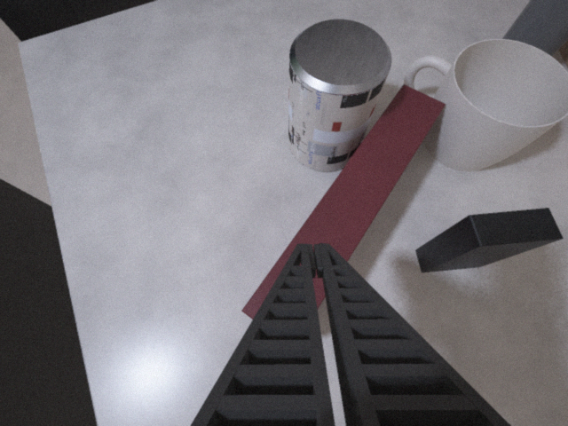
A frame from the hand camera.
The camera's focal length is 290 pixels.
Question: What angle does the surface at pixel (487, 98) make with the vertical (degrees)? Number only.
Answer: 10

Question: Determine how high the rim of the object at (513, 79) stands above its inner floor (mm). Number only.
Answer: 71

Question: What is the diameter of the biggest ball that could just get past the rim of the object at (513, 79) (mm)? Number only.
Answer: 92

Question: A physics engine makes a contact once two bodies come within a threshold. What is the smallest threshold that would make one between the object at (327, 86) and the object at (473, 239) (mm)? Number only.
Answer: 103

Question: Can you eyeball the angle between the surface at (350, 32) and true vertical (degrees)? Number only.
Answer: 90

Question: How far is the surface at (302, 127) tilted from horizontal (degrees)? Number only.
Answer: 90

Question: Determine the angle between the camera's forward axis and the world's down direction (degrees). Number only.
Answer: 22

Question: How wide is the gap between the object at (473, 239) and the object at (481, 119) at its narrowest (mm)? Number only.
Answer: 69

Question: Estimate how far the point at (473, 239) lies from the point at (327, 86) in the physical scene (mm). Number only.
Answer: 136

